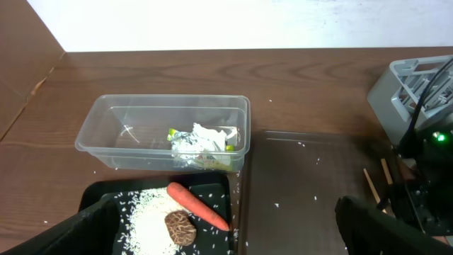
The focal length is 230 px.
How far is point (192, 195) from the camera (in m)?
0.432
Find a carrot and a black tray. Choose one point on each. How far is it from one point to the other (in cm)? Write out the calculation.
Carrot: pixel (178, 192), depth ≈ 42.3 cm
Black tray: pixel (207, 183), depth ≈ 45.6 cm
Offset across the image ≈ 5.0 cm
Depth offset = 45.6 − 42.3 = 3.3 cm
Straight-line distance = √(offset across the image² + depth offset²) = √(5.0² + 3.3²) = 6.0 cm
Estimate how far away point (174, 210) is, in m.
0.424
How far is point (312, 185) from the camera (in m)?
0.445
